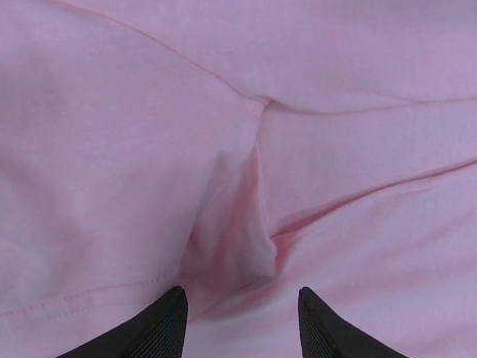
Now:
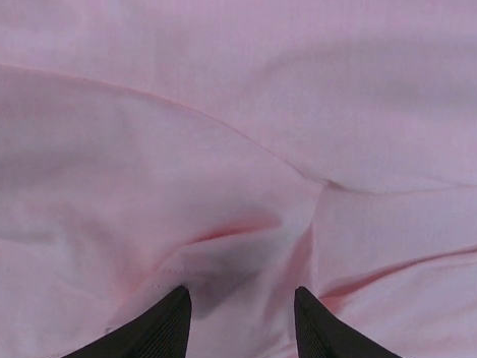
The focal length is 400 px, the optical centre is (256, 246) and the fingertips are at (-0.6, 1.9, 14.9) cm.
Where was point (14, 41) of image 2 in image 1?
out of view
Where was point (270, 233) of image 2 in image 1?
[209, 163]
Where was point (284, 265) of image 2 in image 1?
[229, 199]
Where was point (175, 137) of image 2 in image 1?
[87, 52]
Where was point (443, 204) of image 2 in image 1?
[398, 124]
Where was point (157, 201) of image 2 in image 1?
[77, 134]
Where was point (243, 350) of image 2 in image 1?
[195, 296]
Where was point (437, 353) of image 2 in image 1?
[403, 288]
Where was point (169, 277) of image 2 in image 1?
[104, 224]
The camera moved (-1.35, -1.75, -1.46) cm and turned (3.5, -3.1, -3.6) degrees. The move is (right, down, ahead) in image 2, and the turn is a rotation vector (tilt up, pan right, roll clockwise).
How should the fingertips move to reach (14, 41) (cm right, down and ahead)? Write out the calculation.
Match in image 1: out of view, so can't triangulate
Estimated depth ≈ 14.0 cm
Right of the camera ≈ -8.6 cm
Down from the camera ≈ -7.3 cm
Offset = (right, down, depth) - fingertips = (-8.6, -7.3, 14.0) - (-0.6, 1.9, 14.9) = (-8.0, -9.2, -0.9) cm
If I closed now, would that point be between the fingertips? no
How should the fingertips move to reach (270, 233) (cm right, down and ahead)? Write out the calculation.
Match in image 1: (209, 163)
Lens distortion: small
With the camera's turn undone = (209, 163) rotated by (-3.5, 3.1, 3.6) degrees = (236, 186)
Shift in y = 186 - 233 = -47 px
Pixels from centre = 186 - 246 = -60 px
Depth = (focal length * move down - pixels from centre * move ahead) / shift = (400 * (-1.75) - (-60) * (-1.46)) / (-47) = (-700 - 87.6) / (-47) = -787.6 / (-47) = 16.8 cm
Right of the camera = (x - centre x) * depth / focal length = (270 - 256) * 16.8 / 400 = 0.6 cm
Down from the camera = (y - centre y) * depth / focal length = (233 - 246) * 16.8 / 400 = -0.5 cm
Offset = (right, down, depth) - fingertips = (0.6, -0.5, 16.8) - (-0.6, 1.9, 14.9) = (1.2, -2.4, 1.9) cm
If I closed now, would that point be between the fingertips? no
